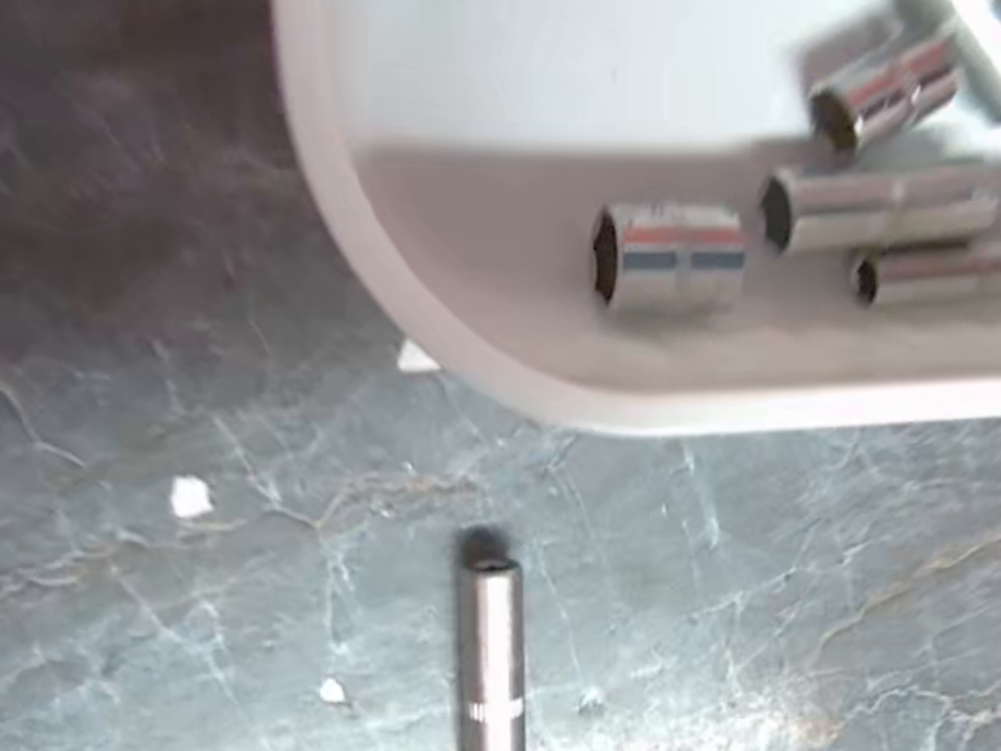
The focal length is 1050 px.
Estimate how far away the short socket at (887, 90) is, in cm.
20.5
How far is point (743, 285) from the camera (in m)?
0.213
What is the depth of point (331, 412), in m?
0.196
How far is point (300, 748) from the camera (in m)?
0.200
